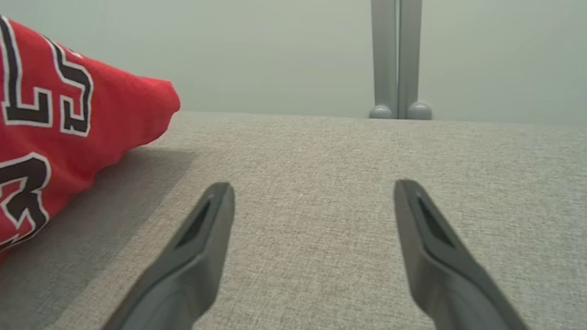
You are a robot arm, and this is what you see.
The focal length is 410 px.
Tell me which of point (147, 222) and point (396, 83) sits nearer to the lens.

point (147, 222)

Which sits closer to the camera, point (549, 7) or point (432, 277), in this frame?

point (432, 277)

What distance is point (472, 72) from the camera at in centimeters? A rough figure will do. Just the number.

57

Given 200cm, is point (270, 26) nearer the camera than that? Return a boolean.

True

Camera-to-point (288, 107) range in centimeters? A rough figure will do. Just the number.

68

